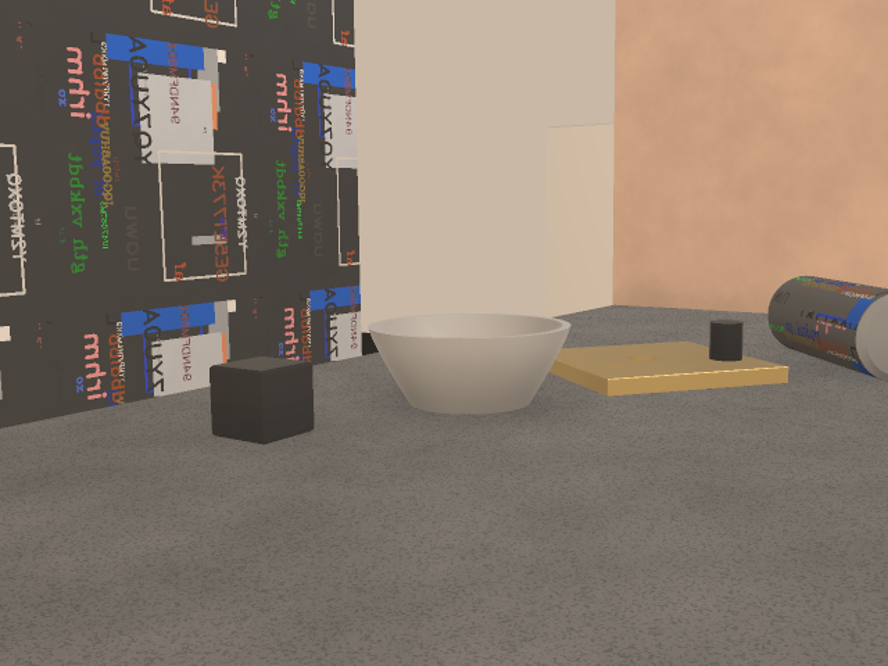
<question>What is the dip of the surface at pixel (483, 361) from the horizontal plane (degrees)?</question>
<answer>64°</answer>
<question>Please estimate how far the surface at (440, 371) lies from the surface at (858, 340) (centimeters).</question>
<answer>25.4 centimetres</answer>
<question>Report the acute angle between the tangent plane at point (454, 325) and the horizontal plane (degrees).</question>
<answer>67°</answer>
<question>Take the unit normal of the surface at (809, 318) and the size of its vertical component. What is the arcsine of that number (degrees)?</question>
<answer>10°</answer>
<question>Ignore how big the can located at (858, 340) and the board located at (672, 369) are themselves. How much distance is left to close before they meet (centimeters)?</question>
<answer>3.8 centimetres</answer>
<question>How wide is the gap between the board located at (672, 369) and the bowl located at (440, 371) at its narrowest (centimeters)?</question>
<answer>3.3 centimetres</answer>
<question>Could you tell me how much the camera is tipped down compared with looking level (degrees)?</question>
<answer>8°</answer>
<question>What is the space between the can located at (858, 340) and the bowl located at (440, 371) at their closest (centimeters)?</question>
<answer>17.3 centimetres</answer>
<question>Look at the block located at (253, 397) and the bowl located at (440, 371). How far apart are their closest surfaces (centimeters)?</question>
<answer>4.7 centimetres</answer>
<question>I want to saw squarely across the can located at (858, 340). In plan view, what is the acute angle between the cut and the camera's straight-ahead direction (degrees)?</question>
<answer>85°</answer>
